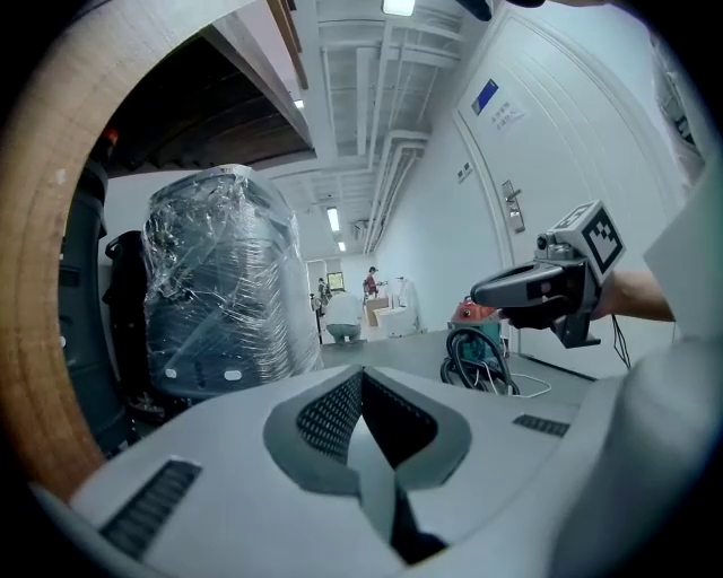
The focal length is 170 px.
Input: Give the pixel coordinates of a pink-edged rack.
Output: I don't see the pink-edged rack anywhere in the frame.
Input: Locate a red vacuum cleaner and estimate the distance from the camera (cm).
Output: x=470, y=309, 93 centimetres
